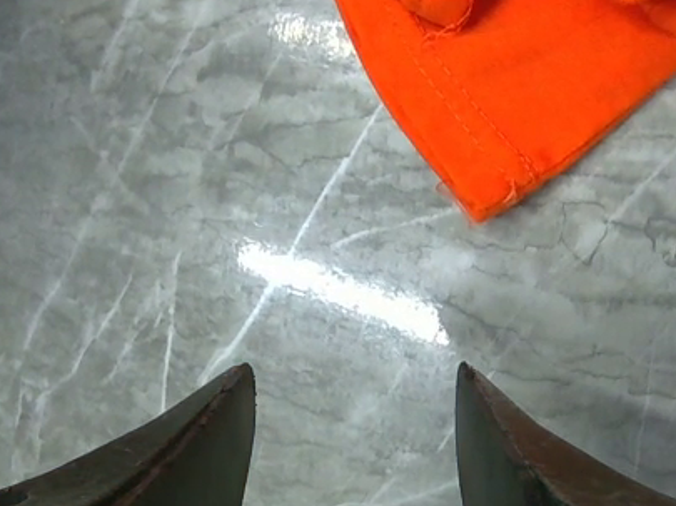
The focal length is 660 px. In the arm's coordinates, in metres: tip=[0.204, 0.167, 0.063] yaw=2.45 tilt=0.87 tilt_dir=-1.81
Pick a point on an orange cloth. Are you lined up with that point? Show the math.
Orange cloth: at (513, 29)
Where the gripper would land if lowered straight down: (441, 346)
Gap right in the image ≈ 0.022 m
Gap up in the image ≈ 0.087 m
Image right, in the arm's axes = (cos(yaw), sin(yaw)) = (cos(2.45), sin(2.45)) = (-0.770, 0.638)
Image up, in the arm's axes = (-sin(yaw), cos(yaw)) = (-0.638, -0.770)
Move = gap right × image right + gap up × image up = 0.022 × (-0.770, 0.638) + 0.087 × (-0.638, -0.770) = (-0.072, -0.053) m
New position = tip + move = (0.204, 0.167) + (-0.072, -0.053) = (0.132, 0.114) m
Distance to move = √((-0.072)² + (-0.053)²) = 0.089 m
Lined up (within 0.02 m)? 0.089 ≥ 0.02, so no
